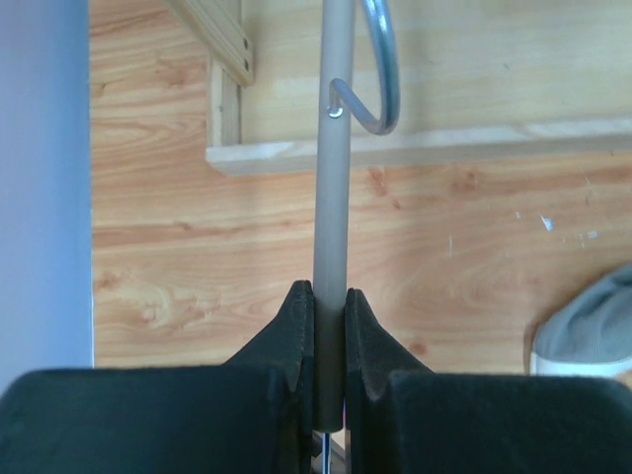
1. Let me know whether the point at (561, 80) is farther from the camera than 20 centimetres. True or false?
True.
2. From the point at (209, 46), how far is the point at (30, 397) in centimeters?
~38.6 centimetres
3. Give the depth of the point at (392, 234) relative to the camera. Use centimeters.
Around 42.0 centimetres.
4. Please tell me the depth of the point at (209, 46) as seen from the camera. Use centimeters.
That's 37.1 centimetres.
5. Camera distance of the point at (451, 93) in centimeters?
I'd estimate 42.0 centimetres.
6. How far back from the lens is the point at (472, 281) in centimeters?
The camera is 40.1 centimetres from the point at (472, 281).
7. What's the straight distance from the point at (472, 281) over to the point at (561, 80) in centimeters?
I'd say 21.5 centimetres.
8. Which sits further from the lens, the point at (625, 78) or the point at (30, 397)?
I think the point at (625, 78).
